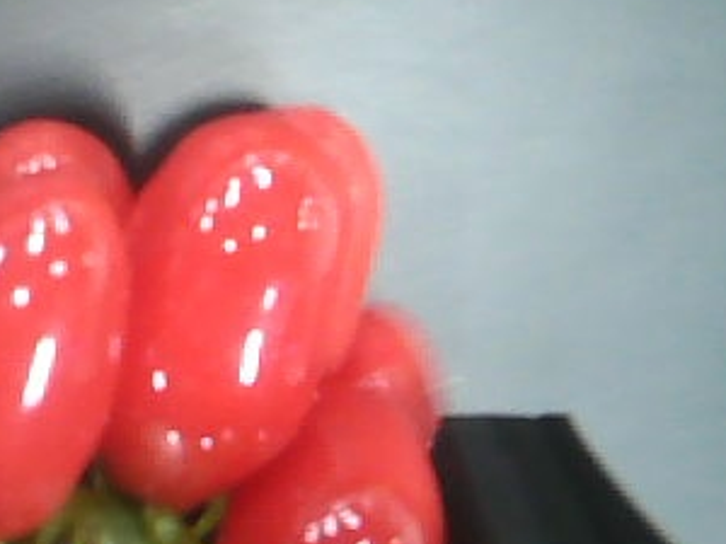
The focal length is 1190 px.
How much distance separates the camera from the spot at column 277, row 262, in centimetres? roughly 10.8 centimeters
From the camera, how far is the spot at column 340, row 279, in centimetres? roughly 11.3 centimeters
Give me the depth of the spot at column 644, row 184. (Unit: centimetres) roughly 16.9 centimeters
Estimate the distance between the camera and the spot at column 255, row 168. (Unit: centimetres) roughly 10.9 centimeters
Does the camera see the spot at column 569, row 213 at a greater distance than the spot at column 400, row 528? yes
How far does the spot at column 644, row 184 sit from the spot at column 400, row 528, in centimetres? roughly 8.0 centimeters
